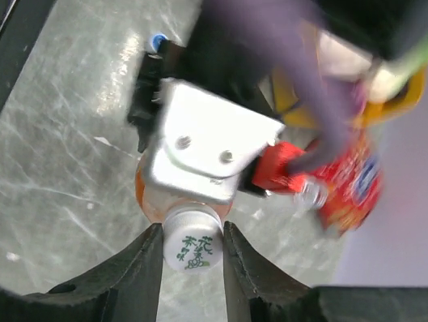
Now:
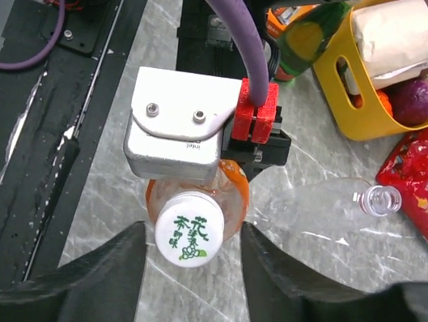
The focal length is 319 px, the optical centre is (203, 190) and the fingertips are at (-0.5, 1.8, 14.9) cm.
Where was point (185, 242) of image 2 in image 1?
[191, 256]
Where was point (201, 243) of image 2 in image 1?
[205, 256]
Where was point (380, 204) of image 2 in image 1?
[309, 199]
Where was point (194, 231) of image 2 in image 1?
[200, 247]
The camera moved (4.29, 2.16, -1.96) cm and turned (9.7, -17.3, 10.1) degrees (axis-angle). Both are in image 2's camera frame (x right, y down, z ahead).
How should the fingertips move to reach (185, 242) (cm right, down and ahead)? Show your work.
Same point in image 1: (191, 256)
Lens distortion: small
Corrected for the turn = (191, 256) rotated by (-9.7, 17.3, -10.1) degrees = (309, 311)
Shift in x = 309 - 185 = 124 px
Pixels from centre = 309 - 203 = 106 px
Depth = (focal length * move right - pixels from centre * move ahead) / shift = (319 * 4.29 - 106 * (-1.96)) / 124 = (1368.51 - (-207.76)) / 124 = 1576.27 / 124 = 12.7 cm
Right of the camera = (x - centre x) * depth / focal length = (185 - 203) * 12.7 / 319 = -0.7 cm
Down from the camera = (y - centre y) * depth / focal length = (242 - 190) * 12.7 / 319 = 2.1 cm
Offset = (right, down, depth) - fingertips = (-0.7, 2.1, 12.7) - (-0.5, 1.8, 14.9) = (-0.2, 0.3, -2.2) cm
Between the fingers? maybe
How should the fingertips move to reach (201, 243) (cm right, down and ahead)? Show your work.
Same point in image 1: (205, 256)
Lens distortion: small
Corrected for the turn = (205, 256) rotated by (-9.7, 17.3, -10.1) degrees = (325, 310)
Shift in x = 325 - 201 = 124 px
Pixels from centre = 325 - 203 = 122 px
Depth = (focal length * move right - pixels from centre * move ahead) / shift = (319 * 4.29 - 122 * (-1.96)) / 124 = (1368.51 - (-239.12)) / 124 = 1607.63 / 124 = 13.0 cm
Right of the camera = (x - centre x) * depth / focal length = (201 - 203) * 13.0 / 319 = -0.1 cm
Down from the camera = (y - centre y) * depth / focal length = (243 - 190) * 13.0 / 319 = 2.2 cm
Offset = (right, down, depth) - fingertips = (-0.1, 2.2, 13.0) - (-0.5, 1.8, 14.9) = (0.4, 0.4, -1.9) cm
Between the fingers? maybe
